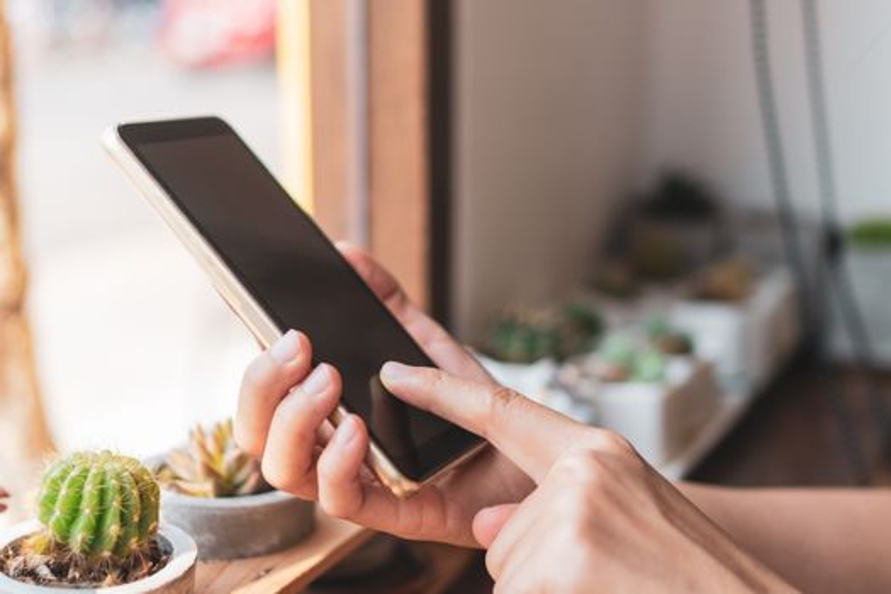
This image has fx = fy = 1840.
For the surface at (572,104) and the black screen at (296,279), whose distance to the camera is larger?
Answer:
The surface at (572,104) is further away.
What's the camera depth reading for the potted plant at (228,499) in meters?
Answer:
The potted plant at (228,499) sits about 0.740 m away.
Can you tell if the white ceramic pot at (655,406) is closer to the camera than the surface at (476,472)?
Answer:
No
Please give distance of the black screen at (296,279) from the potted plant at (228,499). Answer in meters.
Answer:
approx 0.108 m
